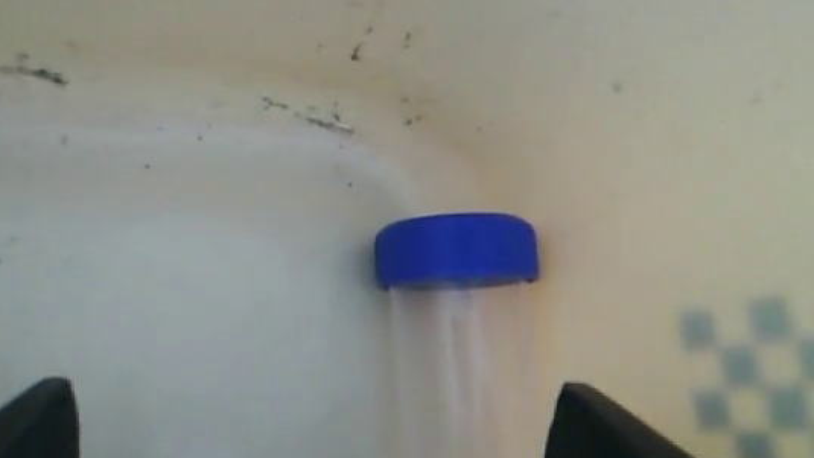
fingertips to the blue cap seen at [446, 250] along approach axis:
3.8 cm
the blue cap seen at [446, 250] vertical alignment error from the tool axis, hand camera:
1.6 cm up
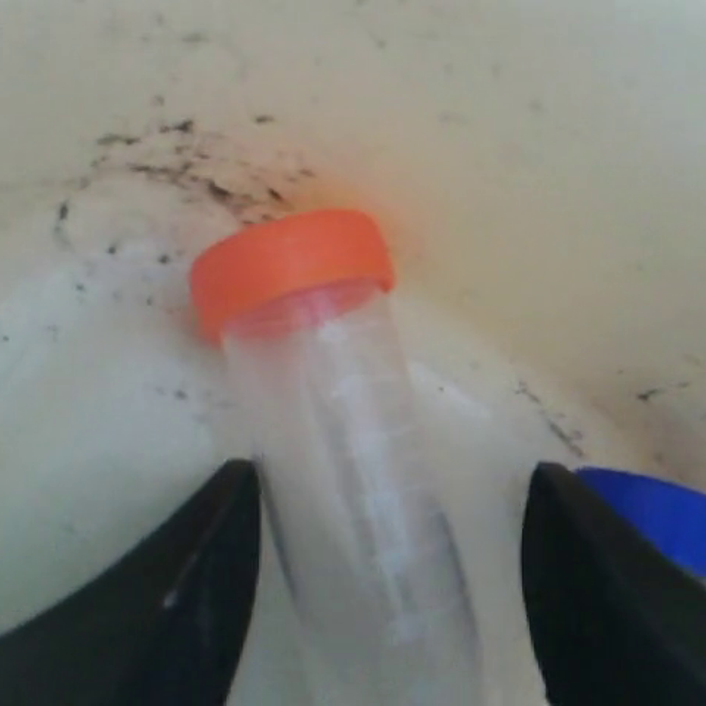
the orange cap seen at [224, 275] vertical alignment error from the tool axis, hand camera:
4.2 cm up
